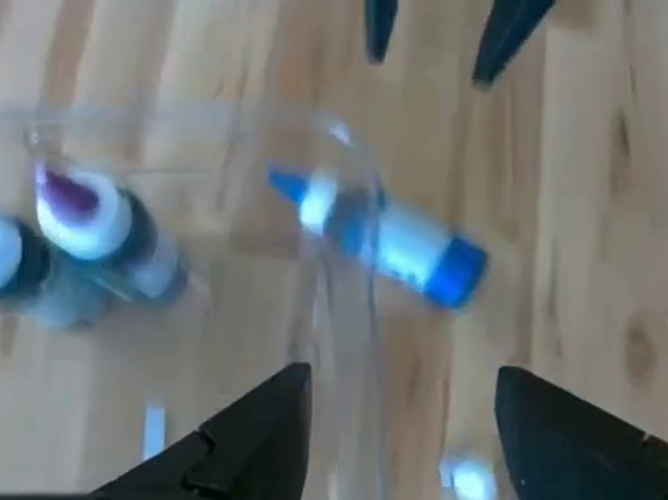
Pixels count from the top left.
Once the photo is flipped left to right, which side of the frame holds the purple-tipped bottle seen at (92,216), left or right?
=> Right.
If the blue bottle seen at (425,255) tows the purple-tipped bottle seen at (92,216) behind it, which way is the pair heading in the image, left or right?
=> Right.
